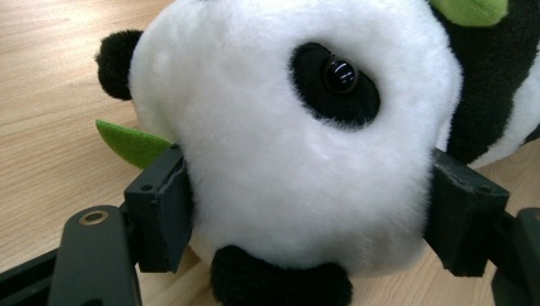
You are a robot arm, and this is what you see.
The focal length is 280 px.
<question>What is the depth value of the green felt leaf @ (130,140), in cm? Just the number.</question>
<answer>10.3</answer>
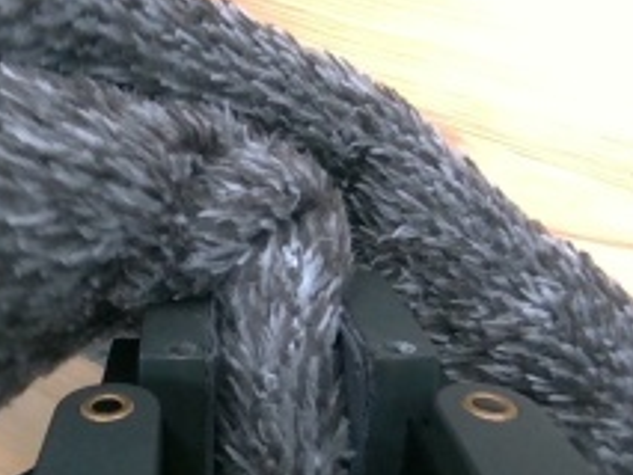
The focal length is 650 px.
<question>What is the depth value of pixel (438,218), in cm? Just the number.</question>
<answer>10.0</answer>
